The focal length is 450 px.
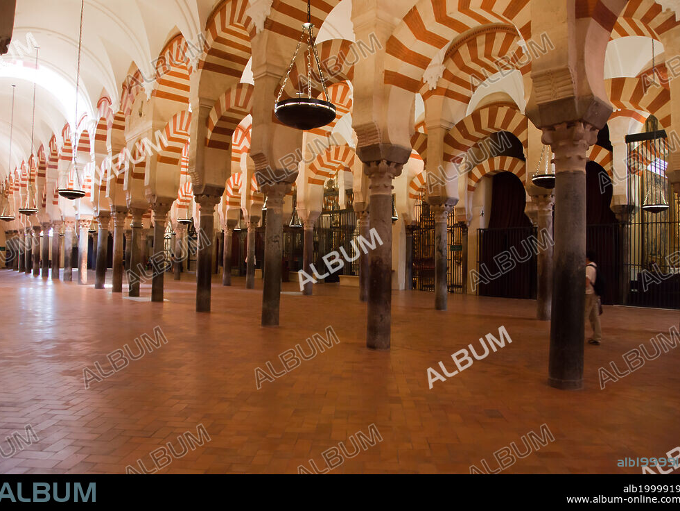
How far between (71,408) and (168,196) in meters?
6.96

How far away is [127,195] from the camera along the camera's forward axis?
10.5m

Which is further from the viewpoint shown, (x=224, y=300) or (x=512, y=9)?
(x=224, y=300)

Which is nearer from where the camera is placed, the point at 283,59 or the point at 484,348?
the point at 484,348

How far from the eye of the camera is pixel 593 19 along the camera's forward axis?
3425mm

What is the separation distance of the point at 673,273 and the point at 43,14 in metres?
15.6

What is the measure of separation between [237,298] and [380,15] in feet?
23.7

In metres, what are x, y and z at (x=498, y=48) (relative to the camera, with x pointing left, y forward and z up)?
(-2.59, 7.37, 3.37)

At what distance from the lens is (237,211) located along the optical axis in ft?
51.3

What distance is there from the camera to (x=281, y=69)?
622 cm

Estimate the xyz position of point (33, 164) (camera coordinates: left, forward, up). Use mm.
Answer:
(12692, 18681, 3774)

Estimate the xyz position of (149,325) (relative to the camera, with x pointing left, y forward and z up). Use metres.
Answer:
(2.58, 6.10, -0.95)

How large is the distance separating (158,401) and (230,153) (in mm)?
5672

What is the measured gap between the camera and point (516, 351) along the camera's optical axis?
4.90m

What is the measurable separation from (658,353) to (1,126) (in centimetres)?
2416

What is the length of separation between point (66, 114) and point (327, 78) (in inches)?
408

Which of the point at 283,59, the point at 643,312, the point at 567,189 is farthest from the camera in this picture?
the point at 643,312

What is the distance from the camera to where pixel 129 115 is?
10.4m

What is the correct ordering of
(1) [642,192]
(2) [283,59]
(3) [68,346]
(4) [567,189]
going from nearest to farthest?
1. (4) [567,189]
2. (3) [68,346]
3. (2) [283,59]
4. (1) [642,192]

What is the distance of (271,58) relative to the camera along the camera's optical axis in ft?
20.0

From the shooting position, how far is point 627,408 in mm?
3047

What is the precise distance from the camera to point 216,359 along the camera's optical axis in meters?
4.30

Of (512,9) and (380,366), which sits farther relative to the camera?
(512,9)
